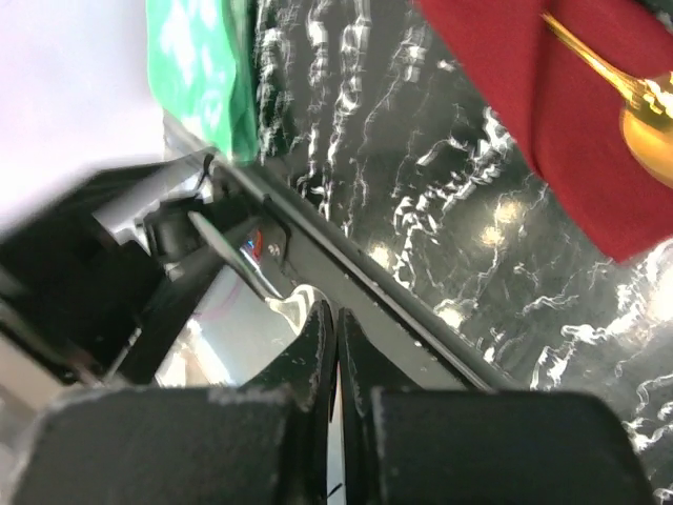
Query: Which one is more distant from the lens: the surface at (654, 127) or the surface at (567, 380)?
Result: the surface at (567, 380)
Query: If I'm looking through this camera, how far away is the surface at (459, 370)?
Result: 38.5 centimeters
Query: Roughly how much farther back than the surface at (60, 325) is the surface at (24, 84)?
Result: 39.9 centimeters
Query: Give the 3D distance separating the surface at (654, 127) and the surface at (459, 370).
Result: 25.3 centimeters
